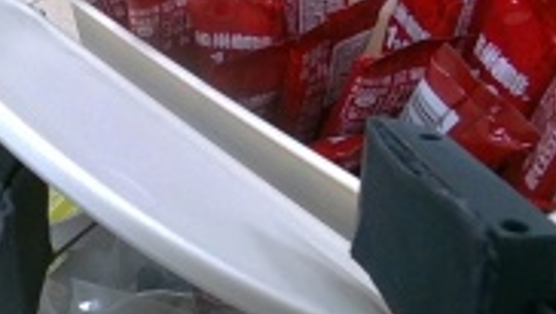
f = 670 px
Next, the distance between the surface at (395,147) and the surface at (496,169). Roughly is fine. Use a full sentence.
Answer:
As the crow flies, the surface at (395,147) to the surface at (496,169) is 65 mm.
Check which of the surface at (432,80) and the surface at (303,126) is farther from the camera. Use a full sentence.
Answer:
Of the surface at (432,80) and the surface at (303,126), the camera is farther from the surface at (303,126).
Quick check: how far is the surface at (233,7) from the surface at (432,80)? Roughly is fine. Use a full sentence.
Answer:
Between the surface at (233,7) and the surface at (432,80), the distance is 57 mm.
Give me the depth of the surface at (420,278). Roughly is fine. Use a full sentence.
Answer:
Looking through the camera, the surface at (420,278) is about 89 mm away.
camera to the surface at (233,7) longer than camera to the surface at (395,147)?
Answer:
Yep.
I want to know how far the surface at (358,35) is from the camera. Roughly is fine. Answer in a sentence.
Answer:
The distance between the camera and the surface at (358,35) comes out to 174 mm.
